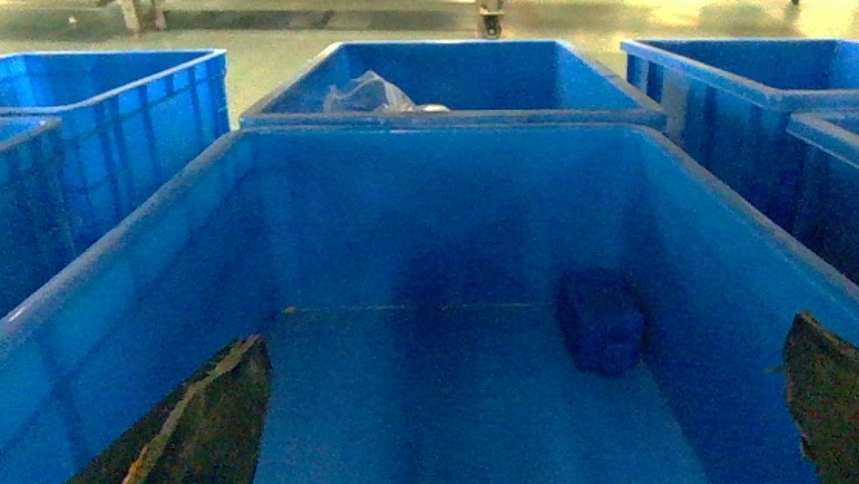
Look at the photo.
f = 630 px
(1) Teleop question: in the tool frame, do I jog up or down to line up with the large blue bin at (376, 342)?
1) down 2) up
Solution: 1)
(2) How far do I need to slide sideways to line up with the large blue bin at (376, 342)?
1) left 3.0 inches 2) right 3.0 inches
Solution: 1)
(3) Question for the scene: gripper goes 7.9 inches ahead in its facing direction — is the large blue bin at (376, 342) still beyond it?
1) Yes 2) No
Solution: 1)
